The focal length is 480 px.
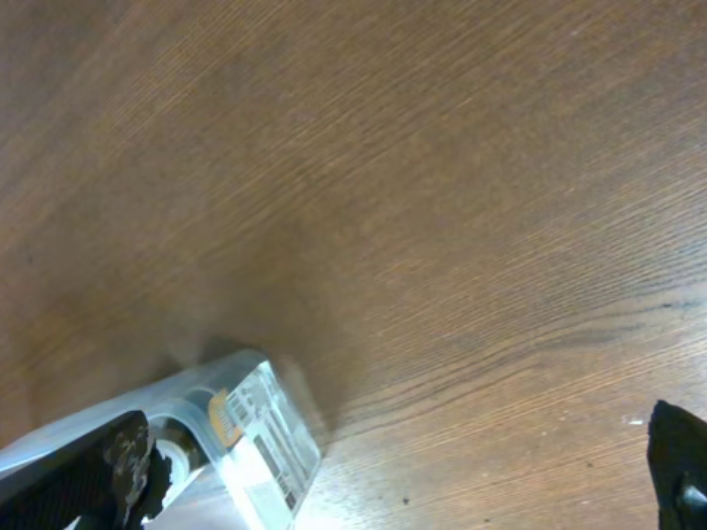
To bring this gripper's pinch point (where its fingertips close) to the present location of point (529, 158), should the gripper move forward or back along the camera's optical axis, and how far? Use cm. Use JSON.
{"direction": "forward", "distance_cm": 17.5}

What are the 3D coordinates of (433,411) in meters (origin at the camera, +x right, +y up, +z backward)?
(0.057, -0.104, -0.337)

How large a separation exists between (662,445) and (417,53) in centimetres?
24.7

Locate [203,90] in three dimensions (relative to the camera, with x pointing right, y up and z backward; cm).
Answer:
(-9.8, 11.6, -32.1)

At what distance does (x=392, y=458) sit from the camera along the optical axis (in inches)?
14.14

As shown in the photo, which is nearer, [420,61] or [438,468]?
[420,61]

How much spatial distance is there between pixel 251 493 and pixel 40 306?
0.266 m

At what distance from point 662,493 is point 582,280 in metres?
0.218

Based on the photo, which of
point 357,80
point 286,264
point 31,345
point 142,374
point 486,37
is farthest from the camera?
point 31,345

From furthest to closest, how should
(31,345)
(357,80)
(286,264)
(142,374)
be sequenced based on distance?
(31,345), (142,374), (286,264), (357,80)

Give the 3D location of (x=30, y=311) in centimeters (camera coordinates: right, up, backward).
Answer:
(-28.1, -4.0, -43.0)

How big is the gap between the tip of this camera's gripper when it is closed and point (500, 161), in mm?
220

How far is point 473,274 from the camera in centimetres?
30.0

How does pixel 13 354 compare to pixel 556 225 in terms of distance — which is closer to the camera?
pixel 556 225

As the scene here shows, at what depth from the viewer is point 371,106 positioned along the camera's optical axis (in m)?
0.290

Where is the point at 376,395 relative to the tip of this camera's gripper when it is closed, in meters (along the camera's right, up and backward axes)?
(0.012, -0.060, -0.253)

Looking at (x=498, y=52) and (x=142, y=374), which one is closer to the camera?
(x=498, y=52)

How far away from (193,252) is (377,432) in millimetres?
191

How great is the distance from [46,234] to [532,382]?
39.1 cm

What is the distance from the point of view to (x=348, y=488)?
1.247 feet

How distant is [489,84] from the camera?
0.872 feet

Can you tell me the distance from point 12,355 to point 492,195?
17.69 inches

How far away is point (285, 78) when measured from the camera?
301mm

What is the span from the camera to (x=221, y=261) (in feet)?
1.161

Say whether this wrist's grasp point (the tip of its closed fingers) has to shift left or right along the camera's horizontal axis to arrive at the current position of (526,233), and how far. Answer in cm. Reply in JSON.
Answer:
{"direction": "right", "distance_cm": 9.9}

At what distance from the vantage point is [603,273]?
275 millimetres

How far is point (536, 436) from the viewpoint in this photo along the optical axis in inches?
12.52
